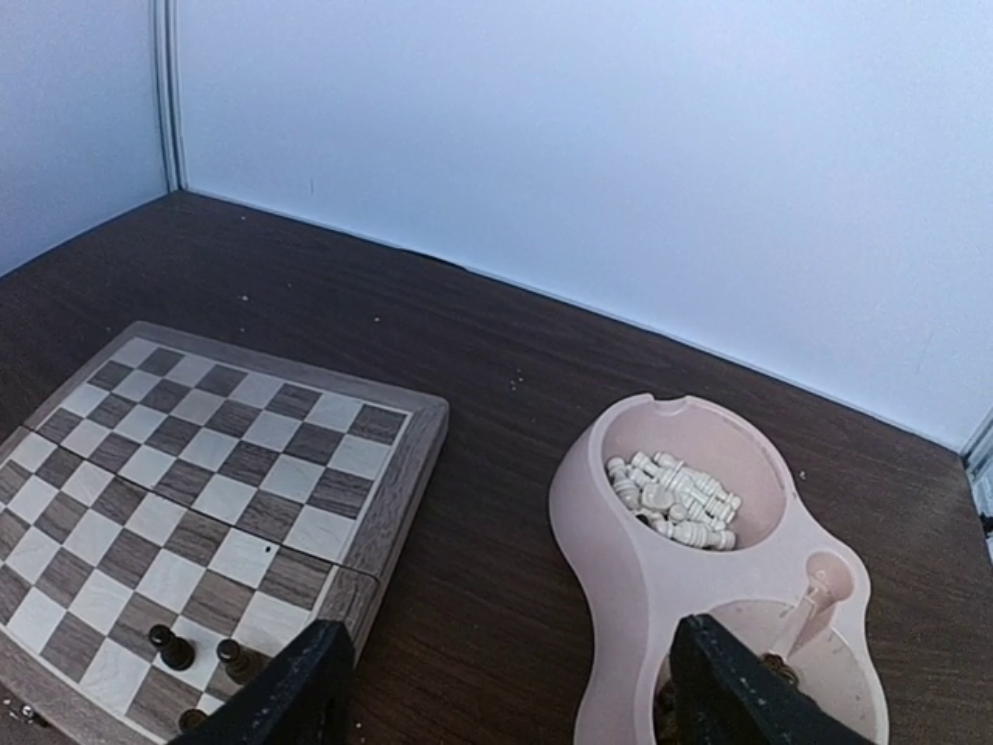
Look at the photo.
Straight-line distance, gripper fingertips to the dark pawn seen at column 177, row 651 (inches)? No need to be exact. Don't use digits.
seven inches
Straight-line distance, gripper fingertips to the board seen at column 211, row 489 (inches)? No need to be exact. Don't use digits.
nine inches
